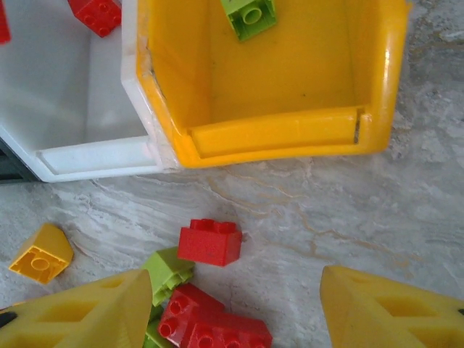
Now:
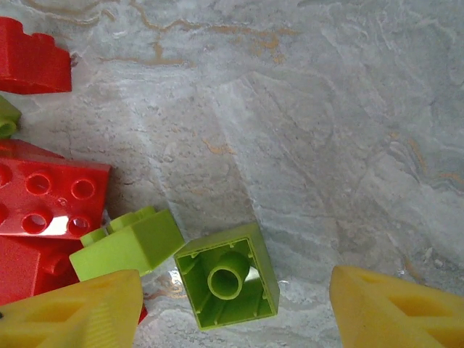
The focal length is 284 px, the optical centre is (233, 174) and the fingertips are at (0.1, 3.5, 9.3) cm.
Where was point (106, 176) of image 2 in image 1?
[270, 342]
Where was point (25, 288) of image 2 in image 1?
out of view
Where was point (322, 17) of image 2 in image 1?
[444, 255]
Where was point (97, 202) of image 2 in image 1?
out of view
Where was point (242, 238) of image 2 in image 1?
out of view
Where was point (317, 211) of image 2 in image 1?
out of view
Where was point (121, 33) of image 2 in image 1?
[285, 228]
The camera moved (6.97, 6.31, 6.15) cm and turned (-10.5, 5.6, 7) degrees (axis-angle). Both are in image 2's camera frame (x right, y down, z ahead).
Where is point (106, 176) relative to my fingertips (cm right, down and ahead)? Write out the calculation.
In image 1: (270, 342)
Lens distortion: small
With the camera's turn undone = (270, 342) rotated by (10.5, -5.6, -7) degrees = (255, 273)
Shift in x = 255 - 106 = 149 px
Pixels from centre = 255 - 233 = 22 px
Depth = (focal length * move right - pixels from centre * move ahead) / shift = (284 * 6.97 - 22 * 6.15) / 149 = (1979.48 - 135.3) / 149 = 1844.18 / 149 = 12.4 cm
Right of the camera = (x - centre x) * depth / focal length = (106 - 233) * 12.4 / 284 = -5.5 cm
Down from the camera = (y - centre y) * depth / focal length = (176 - 174) * 12.4 / 284 = 0.1 cm
From the fingertips = (right, down, depth) - fingertips = (-5.5, 0.1, 12.4) - (0.1, 3.5, 9.3) = (-5.6, -3.4, 3.1) cm
Is that point where the fingertips would close? no
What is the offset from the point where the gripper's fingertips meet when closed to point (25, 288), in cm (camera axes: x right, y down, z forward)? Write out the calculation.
In image 1: out of view, so can't triangulate
Depth by eye: about 11.6 cm
Right of the camera = (x - centre x) * depth / focal length = (25 - 233) * 11.6 / 284 = -8.5 cm
Down from the camera = (y - centre y) * depth / focal length = (288 - 174) * 11.6 / 284 = 4.7 cm
From the fingertips = (right, down, depth) - fingertips = (-8.5, 4.7, 11.6) - (0.1, 3.5, 9.3) = (-8.6, 1.2, 2.3) cm
Is that point where the fingertips would close? no
